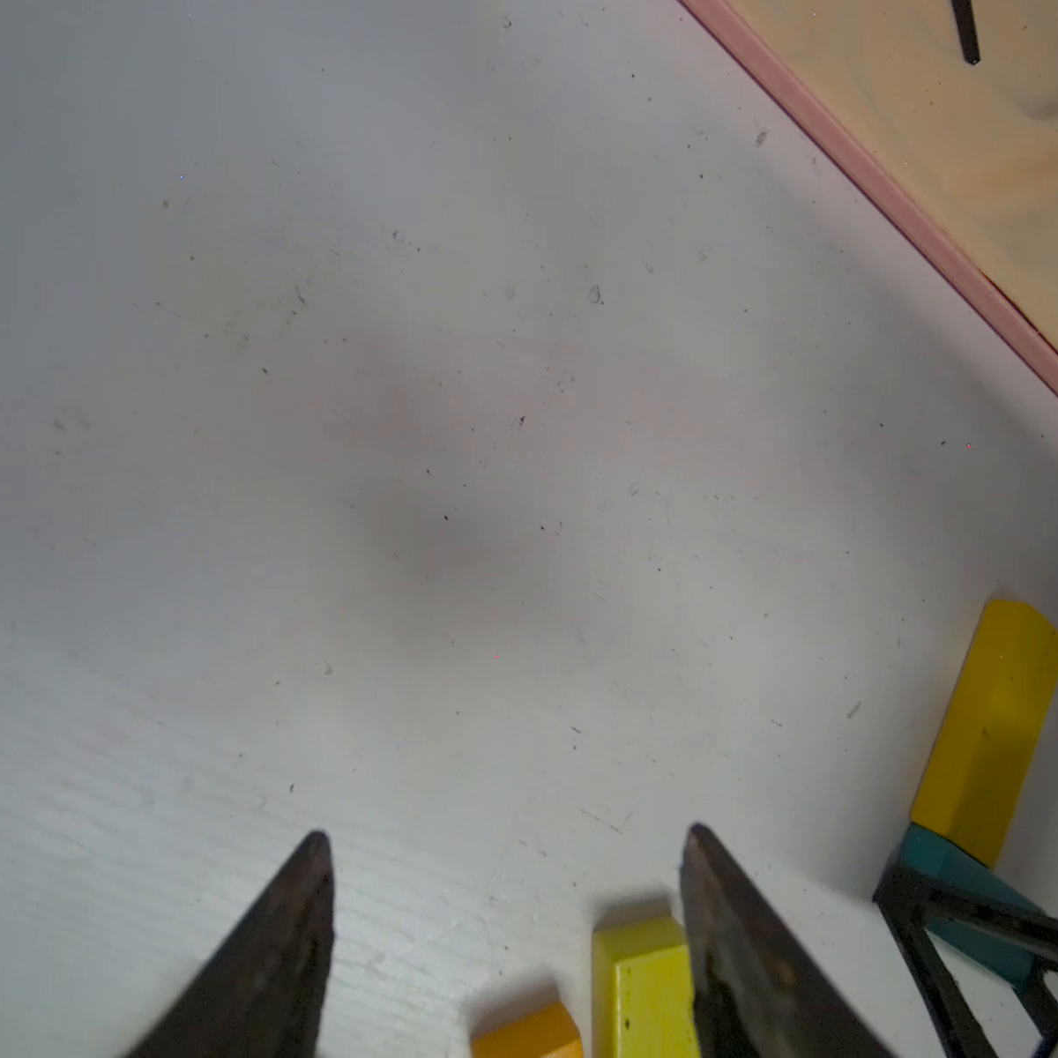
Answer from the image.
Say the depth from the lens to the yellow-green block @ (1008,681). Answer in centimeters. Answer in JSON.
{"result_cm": 22.3}
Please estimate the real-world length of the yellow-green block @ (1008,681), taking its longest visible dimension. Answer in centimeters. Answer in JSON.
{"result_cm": 8.8}
